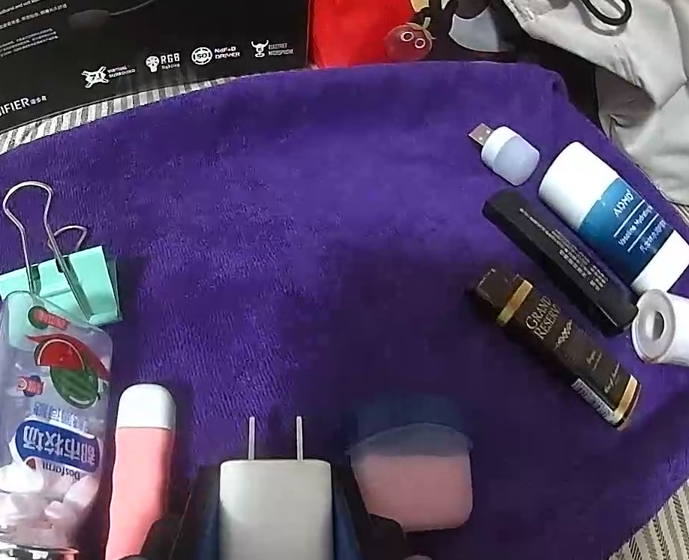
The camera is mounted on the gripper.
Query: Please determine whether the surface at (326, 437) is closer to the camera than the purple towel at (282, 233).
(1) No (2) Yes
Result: 2
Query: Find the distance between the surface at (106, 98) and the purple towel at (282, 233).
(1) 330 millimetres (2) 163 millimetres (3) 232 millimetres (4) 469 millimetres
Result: 2
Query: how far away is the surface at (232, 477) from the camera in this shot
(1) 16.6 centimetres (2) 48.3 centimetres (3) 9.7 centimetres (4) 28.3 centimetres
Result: 3
